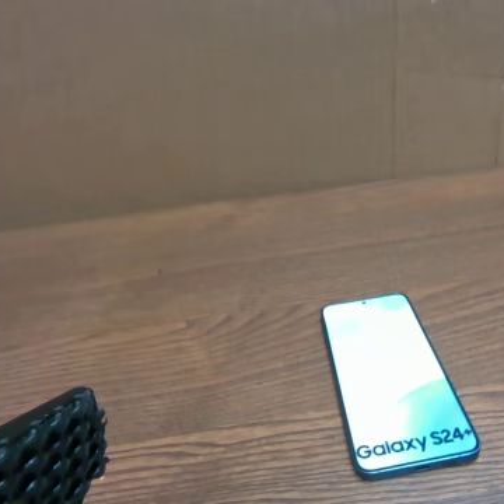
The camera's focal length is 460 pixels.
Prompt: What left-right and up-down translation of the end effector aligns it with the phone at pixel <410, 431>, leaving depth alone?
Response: 5cm right; 15cm down

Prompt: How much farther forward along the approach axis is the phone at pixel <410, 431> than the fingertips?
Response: about 13cm

